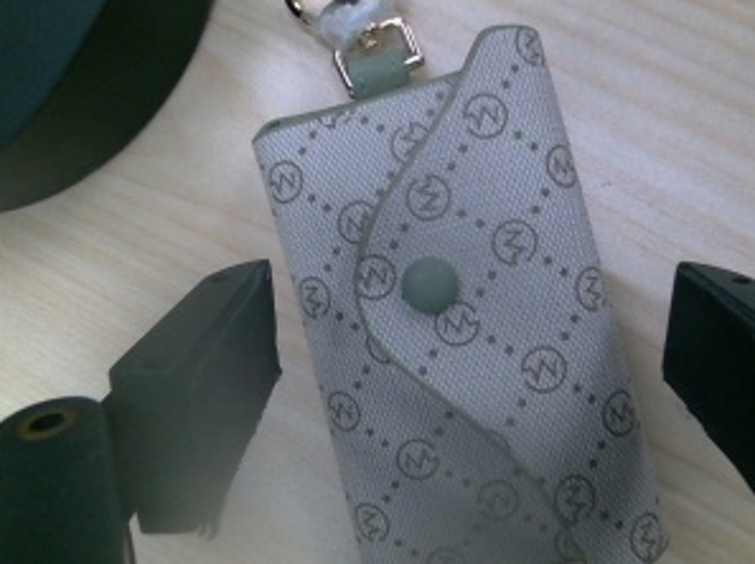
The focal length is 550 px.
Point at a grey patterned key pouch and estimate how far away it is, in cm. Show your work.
Position in the image: (423, 184)
Endpoints: (316, 361), (601, 287)
Size in the image = √((601 − 316)² + (361 − 287)²) = 294 px
Actual size ≈ 5.8 cm
Depth = focal length × actual size / size in the image = 550 × 5.8 / 294 = 10.9 cm
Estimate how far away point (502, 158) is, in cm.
10.1
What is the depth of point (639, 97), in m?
0.121
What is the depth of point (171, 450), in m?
0.067
